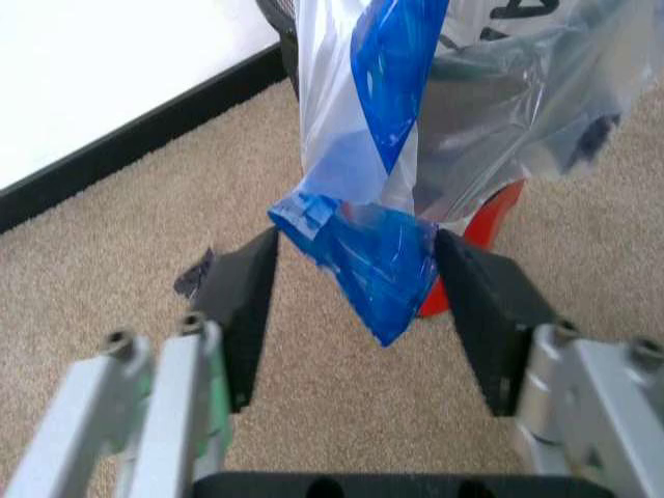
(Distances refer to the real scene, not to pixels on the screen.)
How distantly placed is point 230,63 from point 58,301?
0.357m

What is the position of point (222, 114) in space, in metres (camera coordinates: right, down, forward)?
(-0.183, -0.175, 0.569)

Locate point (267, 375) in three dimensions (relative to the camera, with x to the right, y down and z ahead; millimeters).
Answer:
(-72, 104, 381)

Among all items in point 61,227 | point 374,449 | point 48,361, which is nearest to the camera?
point 374,449

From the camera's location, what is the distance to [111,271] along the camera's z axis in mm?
468

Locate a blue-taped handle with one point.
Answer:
[362, 254]

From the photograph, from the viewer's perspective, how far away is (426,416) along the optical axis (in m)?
0.341

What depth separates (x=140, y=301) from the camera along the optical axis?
441mm

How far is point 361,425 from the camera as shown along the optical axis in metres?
0.346

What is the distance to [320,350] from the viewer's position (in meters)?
0.387

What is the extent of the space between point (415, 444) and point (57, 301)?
484 millimetres

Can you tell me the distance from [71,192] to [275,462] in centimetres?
46.8

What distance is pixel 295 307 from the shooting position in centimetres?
41.2

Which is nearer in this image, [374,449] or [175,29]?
[374,449]

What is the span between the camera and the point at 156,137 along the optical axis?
54.5 cm

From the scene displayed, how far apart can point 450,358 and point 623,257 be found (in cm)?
21.4

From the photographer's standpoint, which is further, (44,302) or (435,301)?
(44,302)

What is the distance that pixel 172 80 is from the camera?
511mm
